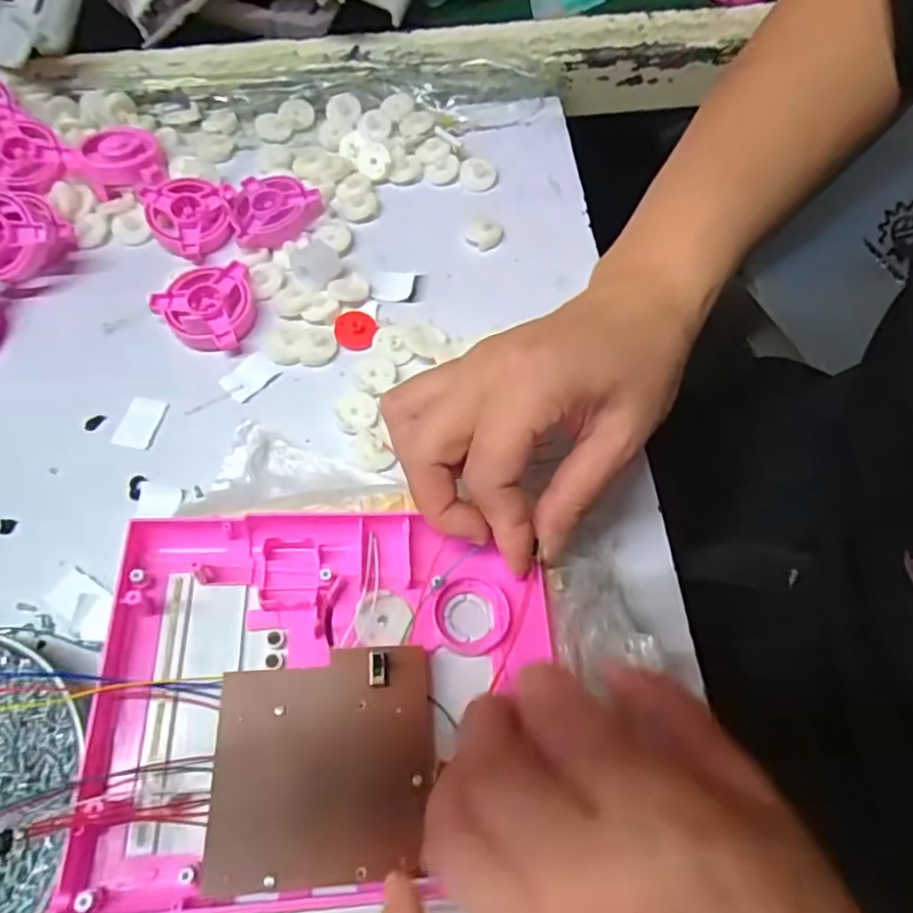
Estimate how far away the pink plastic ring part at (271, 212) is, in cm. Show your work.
Opposite edges: (230, 207), (324, 207)
True size ≈ 5.7 cm
Apparent size = 324 - 230 = 94 px
Focal length ≈ 630 px
Depth = focal length × true size / apparent size = 630 × 5.7 / 94 = 38.2 cm
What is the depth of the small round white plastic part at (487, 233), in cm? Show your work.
Opposite edges: (464, 235), (504, 235)
True size ≈ 2.4 cm
Apparent size = 504 - 464 = 40 px
Depth = focal length × true size / apparent size = 630 × 2.4 / 40 = 37.8 cm
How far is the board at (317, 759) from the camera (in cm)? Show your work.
Opposite edges: (336, 650), (336, 886)
True size ≈ 8.2 cm
Apparent size = 886 - 650 = 236 px
Depth = focal length × true size / apparent size = 630 × 8.2 / 236 = 21.9 cm
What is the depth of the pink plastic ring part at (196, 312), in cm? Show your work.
Opposite edges: (149, 306), (257, 306)
True size ≈ 6.1 cm
Apparent size = 257 - 149 = 108 px
Depth = focal length × true size / apparent size = 630 × 6.1 / 108 = 35.6 cm
